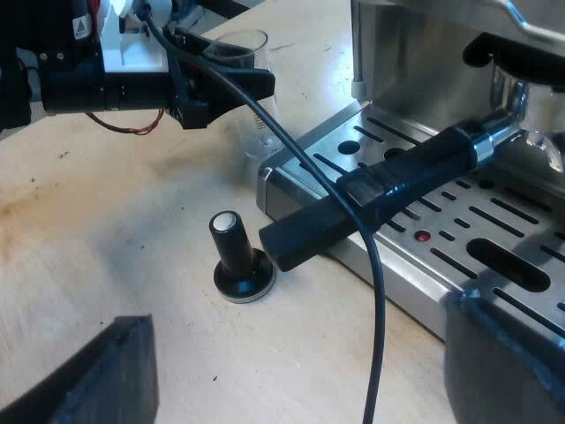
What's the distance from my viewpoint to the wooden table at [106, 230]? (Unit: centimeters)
52cm
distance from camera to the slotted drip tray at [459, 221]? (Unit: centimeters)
38cm
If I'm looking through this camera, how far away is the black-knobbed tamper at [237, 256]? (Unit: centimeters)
41cm
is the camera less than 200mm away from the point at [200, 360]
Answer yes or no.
No
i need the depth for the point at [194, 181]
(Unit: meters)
0.55m
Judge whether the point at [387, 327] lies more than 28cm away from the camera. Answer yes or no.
Yes
